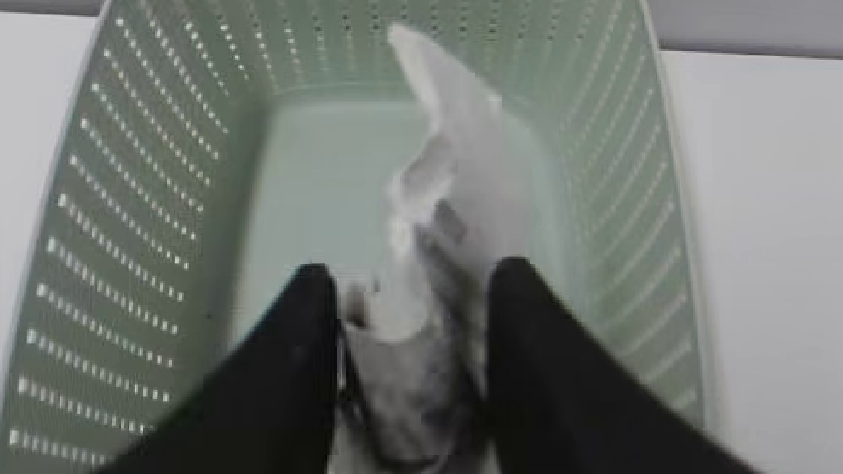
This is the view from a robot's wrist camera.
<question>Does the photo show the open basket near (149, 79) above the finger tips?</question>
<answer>yes</answer>
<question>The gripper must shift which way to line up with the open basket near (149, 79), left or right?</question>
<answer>left</answer>
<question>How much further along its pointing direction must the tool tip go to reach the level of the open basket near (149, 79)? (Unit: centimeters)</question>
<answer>13.3</answer>
